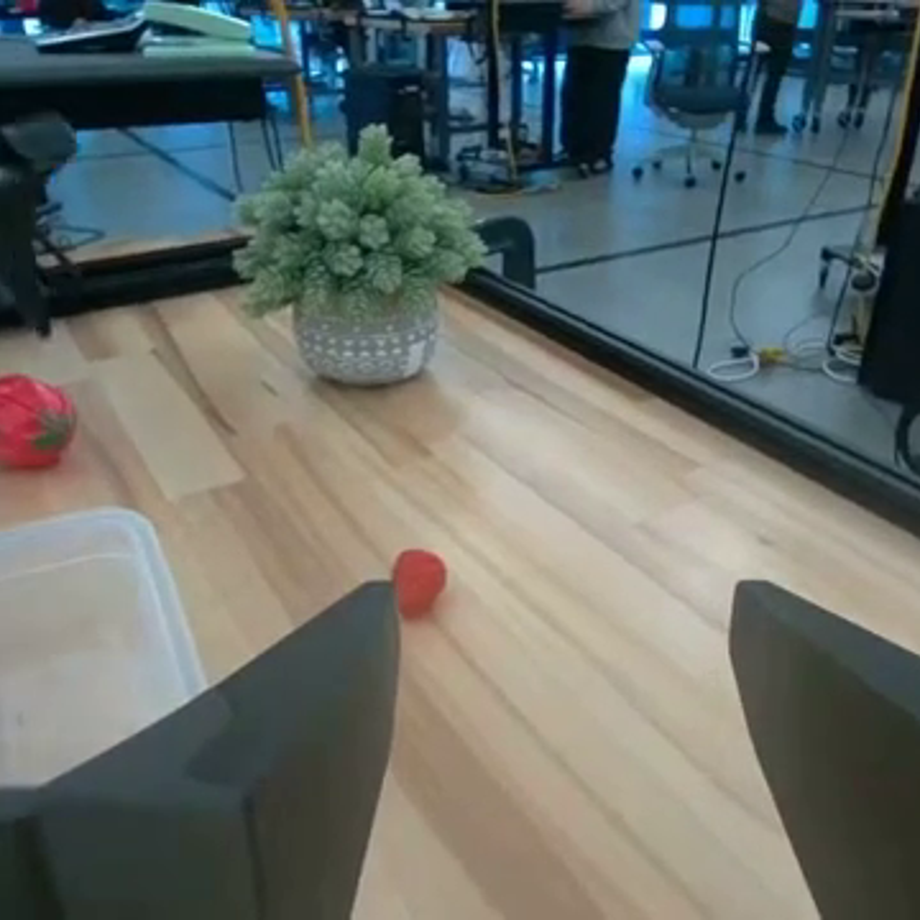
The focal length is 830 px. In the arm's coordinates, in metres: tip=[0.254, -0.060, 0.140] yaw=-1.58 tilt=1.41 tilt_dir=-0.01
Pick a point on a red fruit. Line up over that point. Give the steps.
Red fruit: pixel (14, 410)
Where the gripper would land: below the image
Error right in the image ≈ -0.264 m
Error up in the image ≈ 0.297 m
Image right, in the arm's axes = (cos(yaw), sin(yaw)) = (cos(-1.58), sin(-1.58)) = (-0.009, -1.000)
Image up, in the arm's axes = (-sin(yaw), cos(yaw)) = (1.000, -0.009)
Move = error right × image right + error up × image up = -0.264 × (-0.009, -1.000) + 0.297 × (1.000, -0.009) = (0.299, 0.261) m
Target = tip + move = (0.254, -0.060) + (0.299, 0.261) = (0.553, 0.201) m
Distance to move = √(0.299² + 0.261²) = 0.397 m
Lined up before the move (within 0.02 m)? 0.397 ≥ 0.02, so no
